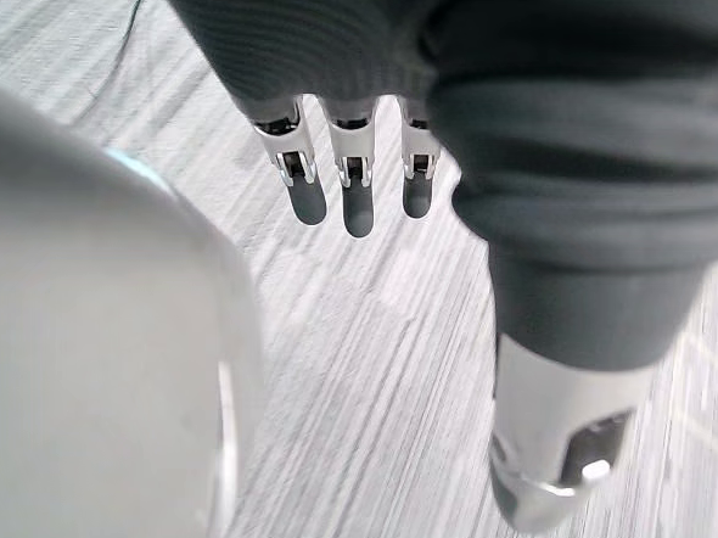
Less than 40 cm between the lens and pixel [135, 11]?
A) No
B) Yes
A
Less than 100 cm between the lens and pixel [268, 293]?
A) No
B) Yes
B
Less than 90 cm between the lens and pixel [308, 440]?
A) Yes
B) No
A
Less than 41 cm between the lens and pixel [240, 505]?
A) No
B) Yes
A
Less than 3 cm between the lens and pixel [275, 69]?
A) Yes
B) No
B
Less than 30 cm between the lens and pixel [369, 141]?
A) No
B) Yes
B
